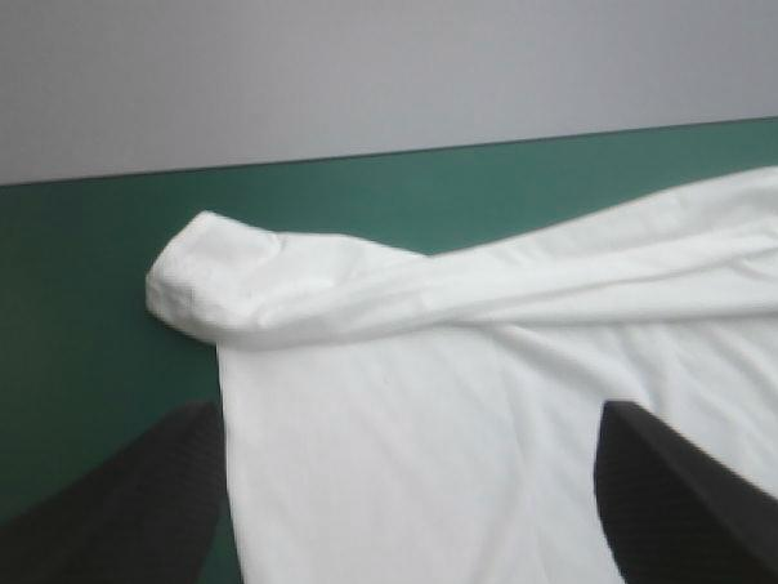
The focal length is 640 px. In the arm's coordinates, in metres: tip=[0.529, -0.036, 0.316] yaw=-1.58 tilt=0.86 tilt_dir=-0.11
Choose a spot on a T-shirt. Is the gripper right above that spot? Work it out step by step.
T-shirt: pixel (414, 396)
Where the gripper would land: (361, 557)
Gap right in the image ≈ 0.029 m
Gap up in the image ≈ 0.084 m
Image right, in the arm's axes = (cos(yaw), sin(yaw)) = (cos(-1.58), sin(-1.58)) = (-0.009, -1.000)
Image up, in the arm's axes = (-sin(yaw), cos(yaw)) = (1.000, -0.009)
Move = gap right * image right + gap up * image up = 0.029 * (-0.009, -1.000) + 0.084 * (1.000, -0.009) = (0.084, -0.030) m
Goal = tip + move = (0.529, -0.036) + (0.084, -0.030) = (0.613, -0.066) m
Distance to move = sqrt(0.084^2 + (-0.030)^2) = 0.089 m
Lined up (within 0.02 m)? 0.089 >= 0.02, so no
